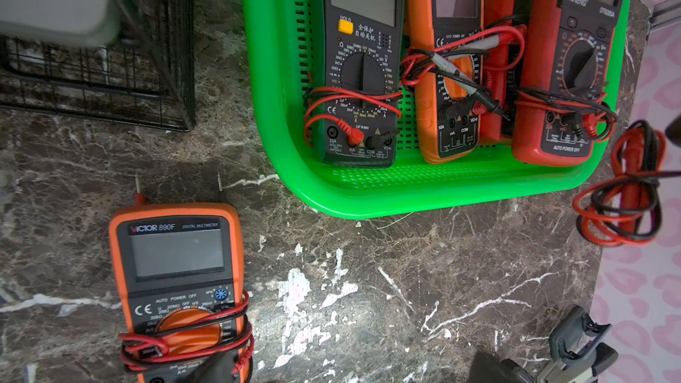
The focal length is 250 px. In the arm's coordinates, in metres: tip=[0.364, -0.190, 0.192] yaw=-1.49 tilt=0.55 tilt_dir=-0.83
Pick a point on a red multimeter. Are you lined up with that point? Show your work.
Red multimeter: at (564, 77)
Spot straight below the gripper: (274, 254)
Error right in the image: about 0.246 m
Error up in the image: about 0.156 m
Image right, in the arm's axes = (cos(yaw), sin(yaw)) = (cos(-1.49), sin(-1.49)) = (0.081, -0.997)
Image up, in the arm's axes = (-sin(yaw), cos(yaw)) = (0.997, 0.081)
Move = error right * image right + error up * image up = 0.246 * (0.081, -0.997) + 0.156 * (0.997, 0.081) = (0.175, -0.233) m
New position = tip + move = (0.364, -0.190) + (0.175, -0.233) = (0.539, -0.423) m
Length of the move = sqrt(0.175^2 + (-0.233)^2) = 0.291 m
Lined up (within 0.02 m)? 0.291 >= 0.02, so no
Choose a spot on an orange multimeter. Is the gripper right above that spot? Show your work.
Orange multimeter: at (177, 295)
Spot straight below the gripper: (274, 254)
Error right in the image: about -0.076 m
Error up in the image: about -0.012 m
Image right, in the arm's axes = (cos(yaw), sin(yaw)) = (cos(-1.49), sin(-1.49)) = (0.081, -0.997)
Image up, in the arm's axes = (-sin(yaw), cos(yaw)) = (0.997, 0.081)
Move = error right * image right + error up * image up = -0.076 * (0.081, -0.997) + (-0.012) * (0.997, 0.081) = (-0.018, 0.075) m
New position = tip + move = (0.364, -0.190) + (-0.018, 0.075) = (0.346, -0.115) m
Length of the move = sqrt((-0.018)^2 + 0.075^2) = 0.077 m
Lined up (within 0.02 m)? 0.077 >= 0.02, so no
